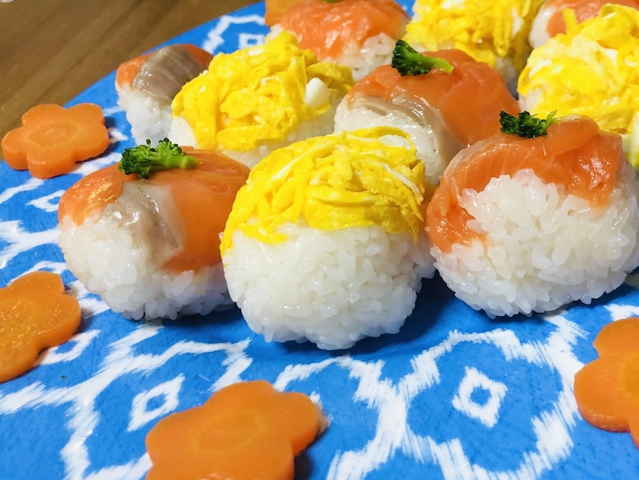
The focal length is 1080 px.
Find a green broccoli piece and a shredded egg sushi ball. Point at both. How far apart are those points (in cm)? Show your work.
Green broccoli piece: at (154, 158), depth: about 24.5 cm
Shredded egg sushi ball: at (330, 239), depth: about 22.6 cm
Offset across the image: about 4.5 cm
Depth offset = 24.5 - 22.6 = 1.9 cm
Distance = sqrt(offset across the image^2 + depth offset^2) = sqrt(4.5^2 + 1.9^2) = 4.9 cm
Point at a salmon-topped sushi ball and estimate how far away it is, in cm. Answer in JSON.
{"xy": [537, 217], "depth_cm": 22.2}
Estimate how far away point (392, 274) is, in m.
0.235
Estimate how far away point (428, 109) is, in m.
0.258
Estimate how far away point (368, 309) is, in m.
0.231
